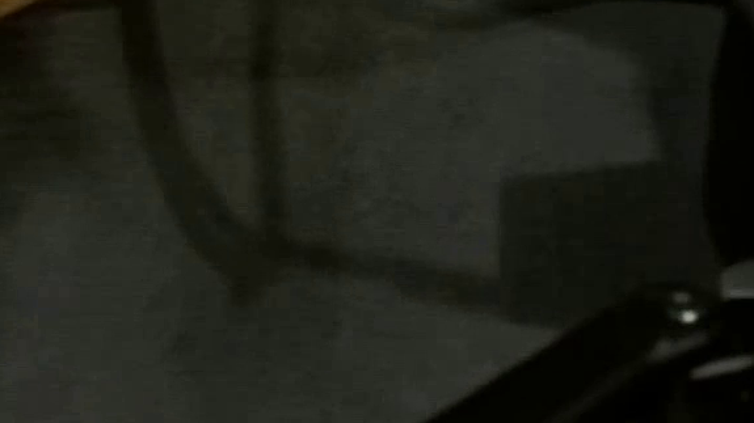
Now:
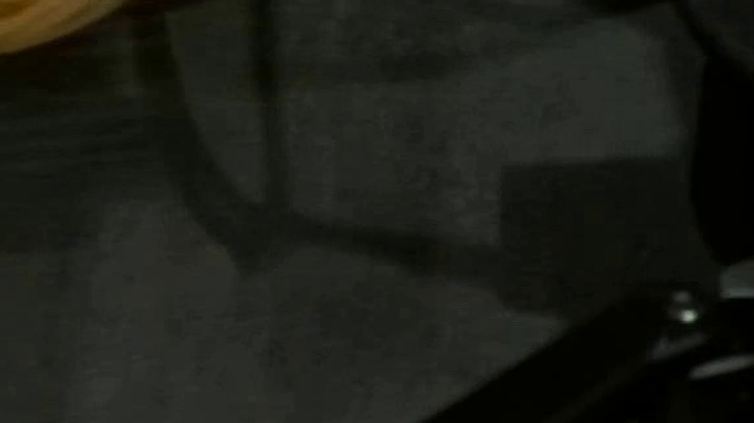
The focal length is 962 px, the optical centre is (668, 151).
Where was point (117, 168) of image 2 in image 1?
[41, 157]
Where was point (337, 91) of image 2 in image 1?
[258, 91]
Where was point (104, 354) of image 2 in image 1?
[17, 338]
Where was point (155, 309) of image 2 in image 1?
[69, 296]
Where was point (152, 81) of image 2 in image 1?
[81, 75]
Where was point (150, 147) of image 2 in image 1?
[74, 138]
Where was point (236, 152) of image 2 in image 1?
[158, 146]
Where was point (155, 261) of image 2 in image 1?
[72, 249]
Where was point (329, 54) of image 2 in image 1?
[252, 56]
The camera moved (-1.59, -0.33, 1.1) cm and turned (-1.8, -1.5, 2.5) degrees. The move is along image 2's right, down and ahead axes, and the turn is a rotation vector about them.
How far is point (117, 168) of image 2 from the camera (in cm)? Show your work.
In image 1: (41, 157)
Lens distortion: small
With the camera's turn undone = (41, 157) rotated by (1.8, 1.5, -2.5) degrees = (77, 153)
Shift in x = 77 - 117 = -40 px
Pixels from centre = 77 - 668 = -591 px
Depth = (focal length * move right - pixels from centre * move ahead) / shift = (962 * (-1.59) - (-591) * 1.1) / (-40) = (-1529.58 - (-650.1)) / (-40) = -879.48 / (-40) = 22.0 cm
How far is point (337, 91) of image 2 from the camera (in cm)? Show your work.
In image 1: (258, 91)
Lens distortion: small
With the camera's turn undone = (258, 91) rotated by (1.8, 1.5, -2.5) degrees = (284, 79)
Shift in x = 284 - 337 = -53 px
Pixels from centre = 284 - 668 = -384 px
Depth = (focal length * move right - pixels from centre * move ahead) / shift = (962 * (-1.59) - (-384) * 1.1) / (-53) = (-1529.58 - (-422.4)) / (-53) = -1107.18 / (-53) = 20.9 cm
